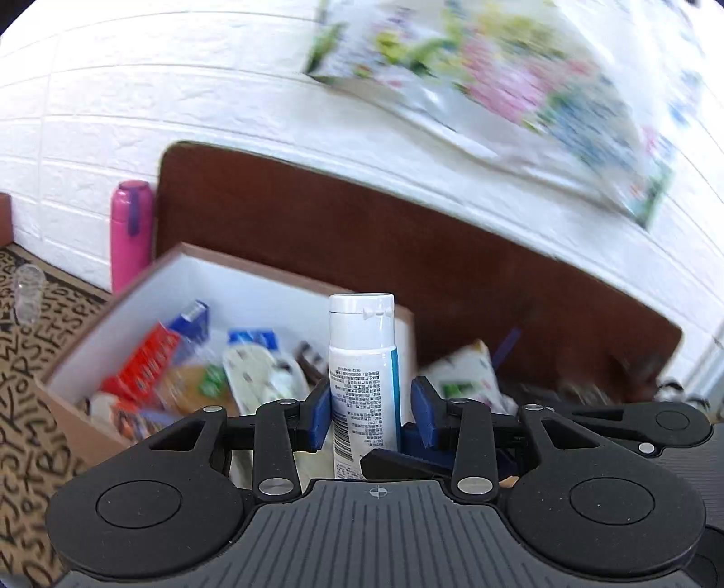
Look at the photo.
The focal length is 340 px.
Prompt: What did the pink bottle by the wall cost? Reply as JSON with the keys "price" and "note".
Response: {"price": null, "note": "The photo doesn't show what the bottle cost, so I can't tell."}

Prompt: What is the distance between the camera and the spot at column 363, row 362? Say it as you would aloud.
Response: thirteen centimetres

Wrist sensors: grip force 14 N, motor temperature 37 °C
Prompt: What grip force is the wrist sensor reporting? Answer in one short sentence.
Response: The reported grip force is 14 N.

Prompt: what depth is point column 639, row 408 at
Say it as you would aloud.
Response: twelve centimetres

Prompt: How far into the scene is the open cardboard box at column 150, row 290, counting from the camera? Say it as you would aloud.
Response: thirty-two centimetres

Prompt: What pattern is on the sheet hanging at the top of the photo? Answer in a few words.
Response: Colourful flowers with green leaves

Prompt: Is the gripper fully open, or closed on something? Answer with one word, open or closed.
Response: closed

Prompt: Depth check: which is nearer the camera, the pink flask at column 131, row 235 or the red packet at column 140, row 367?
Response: the red packet

